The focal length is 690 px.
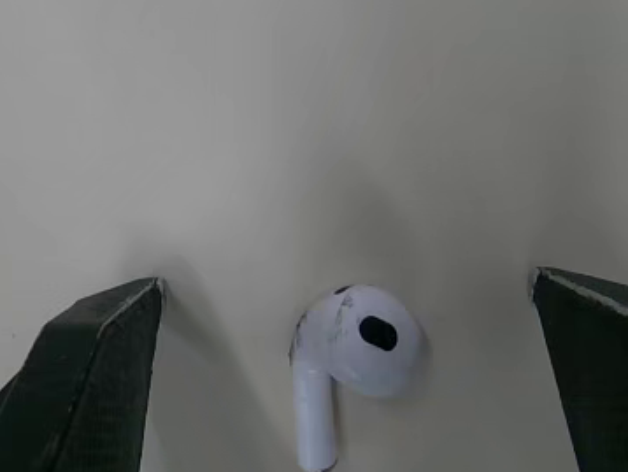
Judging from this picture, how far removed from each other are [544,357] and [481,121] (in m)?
0.037

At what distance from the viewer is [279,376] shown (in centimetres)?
10.5

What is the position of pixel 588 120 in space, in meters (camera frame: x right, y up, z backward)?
(0.040, 0.017, -0.099)

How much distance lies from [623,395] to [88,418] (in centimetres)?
6.4

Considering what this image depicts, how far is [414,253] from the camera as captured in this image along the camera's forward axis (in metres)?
0.102

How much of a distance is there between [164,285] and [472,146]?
49 mm

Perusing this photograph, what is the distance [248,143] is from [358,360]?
36 mm

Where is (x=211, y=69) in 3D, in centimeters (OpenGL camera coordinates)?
(-1.5, 2.3, -9.6)

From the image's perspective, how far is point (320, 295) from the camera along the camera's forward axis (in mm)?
102

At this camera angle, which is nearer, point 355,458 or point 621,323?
point 621,323

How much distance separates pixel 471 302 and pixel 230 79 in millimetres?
48

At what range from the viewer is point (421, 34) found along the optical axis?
0.314 feet

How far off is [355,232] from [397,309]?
0.013 m

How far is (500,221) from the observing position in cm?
10.2

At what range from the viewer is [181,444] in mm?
105

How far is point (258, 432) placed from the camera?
0.106 metres

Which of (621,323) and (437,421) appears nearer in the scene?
(621,323)

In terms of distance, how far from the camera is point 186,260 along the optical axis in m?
0.100

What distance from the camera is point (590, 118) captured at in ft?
0.325

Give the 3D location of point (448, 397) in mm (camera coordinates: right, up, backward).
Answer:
(21, -25, -106)
